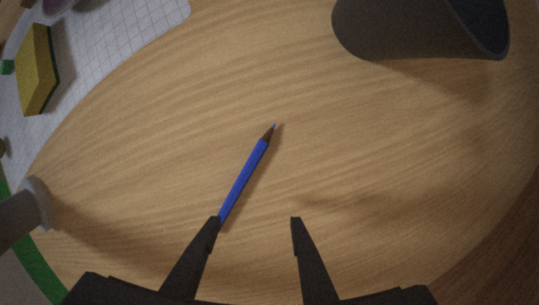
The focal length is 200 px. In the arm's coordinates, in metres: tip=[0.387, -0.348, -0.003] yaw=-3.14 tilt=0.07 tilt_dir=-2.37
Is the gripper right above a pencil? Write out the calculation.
Pencil: pixel (245, 175)
Spot straight below the gripper: (256, 192)
Error right in the picture ≈ -0.007 m
Error up in the picture ≈ 0.018 m
Picture right, in the arm's axes = (cos(yaw), sin(yaw)) = (cos(-3.14), sin(-3.14)) = (-1.000, -0.002)
Picture up, in the arm's axes = (-sin(yaw), cos(yaw)) = (0.002, -1.000)
Move = error right × picture right + error up × picture up = -0.007 × (-1.000, -0.002) + 0.018 × (0.002, -1.000) = (0.007, -0.018) m
Goal = tip + move = (0.387, -0.348) + (0.007, -0.018) = (0.394, -0.366) m
Distance to move = √(0.007² + (-0.018)²) = 0.019 m
Lined up (within 0.02 m)? 0.019 < 0.02, so yes
